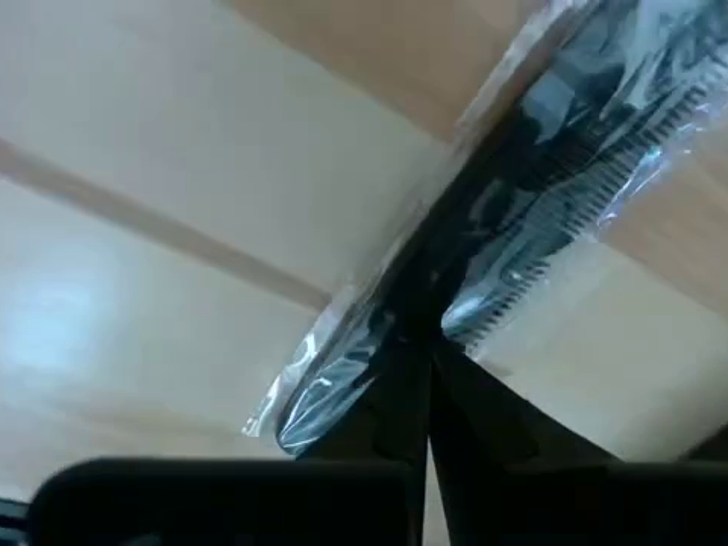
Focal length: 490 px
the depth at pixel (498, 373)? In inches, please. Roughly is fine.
roughly 5 inches
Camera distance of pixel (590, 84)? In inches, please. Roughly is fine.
roughly 3 inches
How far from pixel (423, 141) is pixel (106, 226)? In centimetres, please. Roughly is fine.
roughly 6 centimetres
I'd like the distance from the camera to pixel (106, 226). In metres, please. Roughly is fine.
roughly 0.09 metres
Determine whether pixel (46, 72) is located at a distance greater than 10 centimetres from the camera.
no
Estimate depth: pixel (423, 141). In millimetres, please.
roughly 85 millimetres
